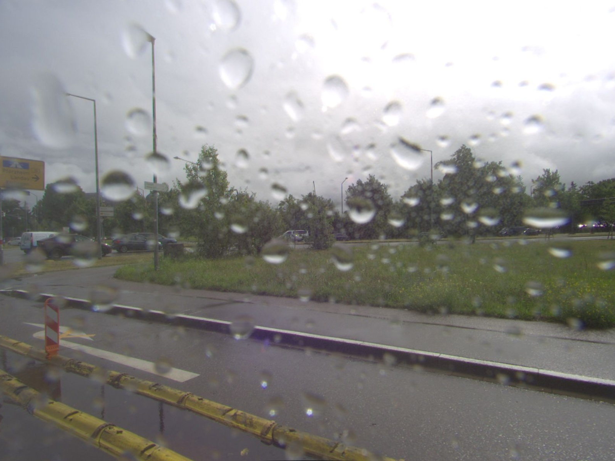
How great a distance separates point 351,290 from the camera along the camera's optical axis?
801 cm

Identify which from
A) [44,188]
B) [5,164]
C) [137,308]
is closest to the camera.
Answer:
[137,308]

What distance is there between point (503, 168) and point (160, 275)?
3933cm

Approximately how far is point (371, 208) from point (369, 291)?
56165 mm

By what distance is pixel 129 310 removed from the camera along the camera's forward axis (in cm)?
765

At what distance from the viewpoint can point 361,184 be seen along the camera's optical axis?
209ft

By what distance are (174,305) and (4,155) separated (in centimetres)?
1096

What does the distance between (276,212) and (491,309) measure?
16.7m

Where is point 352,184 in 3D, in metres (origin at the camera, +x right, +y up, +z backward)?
(7.86, 7.77, -66.36)

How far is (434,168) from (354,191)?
78.3ft

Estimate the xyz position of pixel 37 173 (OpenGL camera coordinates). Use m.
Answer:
(-10.36, 2.09, -14.49)

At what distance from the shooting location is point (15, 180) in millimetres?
13927

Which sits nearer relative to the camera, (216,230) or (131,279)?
(131,279)

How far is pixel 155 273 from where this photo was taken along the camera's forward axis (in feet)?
40.1

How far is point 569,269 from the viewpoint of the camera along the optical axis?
1276cm

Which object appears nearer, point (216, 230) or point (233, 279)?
point (233, 279)

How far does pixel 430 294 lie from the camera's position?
675cm

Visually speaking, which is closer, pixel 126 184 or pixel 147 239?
pixel 147 239

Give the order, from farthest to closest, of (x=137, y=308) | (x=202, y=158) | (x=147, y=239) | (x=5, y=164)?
(x=147, y=239) > (x=202, y=158) > (x=5, y=164) > (x=137, y=308)

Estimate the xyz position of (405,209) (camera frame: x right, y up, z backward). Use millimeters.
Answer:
(20494, 4275, -79293)

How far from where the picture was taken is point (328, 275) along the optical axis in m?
10.6

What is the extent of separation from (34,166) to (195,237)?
7473mm

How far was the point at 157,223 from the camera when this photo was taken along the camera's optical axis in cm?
6788
